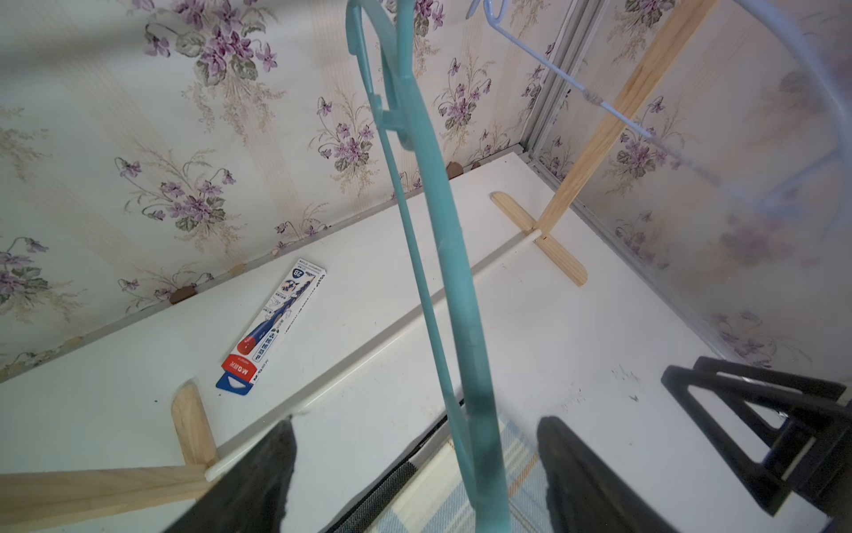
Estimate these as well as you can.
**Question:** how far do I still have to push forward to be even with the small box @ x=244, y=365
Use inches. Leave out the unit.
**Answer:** 9.5

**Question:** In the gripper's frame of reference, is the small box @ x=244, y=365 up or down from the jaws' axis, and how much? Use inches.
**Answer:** 8.3 down

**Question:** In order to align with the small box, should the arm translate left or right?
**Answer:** left

